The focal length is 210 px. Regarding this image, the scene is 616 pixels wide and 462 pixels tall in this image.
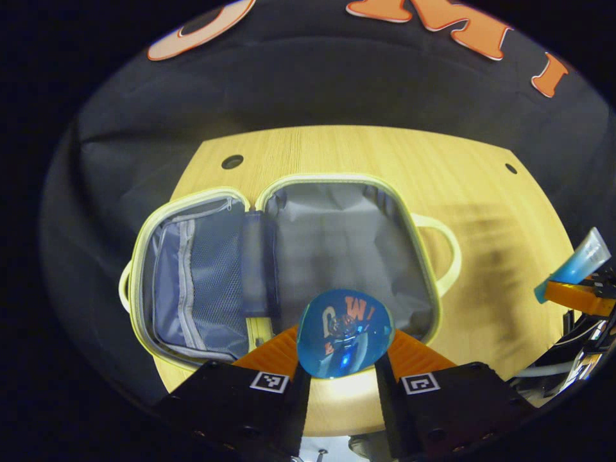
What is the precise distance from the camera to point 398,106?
405 mm

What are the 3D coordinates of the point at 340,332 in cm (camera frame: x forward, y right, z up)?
(9.7, 1.5, -6.2)

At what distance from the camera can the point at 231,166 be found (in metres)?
0.437

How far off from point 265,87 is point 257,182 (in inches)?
10.88

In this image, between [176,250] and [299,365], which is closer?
[299,365]

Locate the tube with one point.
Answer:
(577, 264)

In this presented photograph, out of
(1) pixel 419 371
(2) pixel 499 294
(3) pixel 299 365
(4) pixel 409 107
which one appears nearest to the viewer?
(1) pixel 419 371

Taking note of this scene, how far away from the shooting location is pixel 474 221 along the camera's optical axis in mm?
307

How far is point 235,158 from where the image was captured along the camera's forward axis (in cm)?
45.1

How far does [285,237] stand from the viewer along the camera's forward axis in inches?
11.98

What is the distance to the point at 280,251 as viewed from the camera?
0.292 m

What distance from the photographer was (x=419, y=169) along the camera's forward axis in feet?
1.296

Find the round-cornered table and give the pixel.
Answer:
(487, 212)

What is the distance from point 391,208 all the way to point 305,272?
17.7 cm

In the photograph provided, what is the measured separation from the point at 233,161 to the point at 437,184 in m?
0.472

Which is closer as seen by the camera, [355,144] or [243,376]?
[243,376]

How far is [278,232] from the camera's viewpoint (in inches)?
12.12

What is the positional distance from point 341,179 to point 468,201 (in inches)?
11.39

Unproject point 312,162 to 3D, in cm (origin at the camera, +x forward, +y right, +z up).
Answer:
(42.5, 0.5, 17.0)
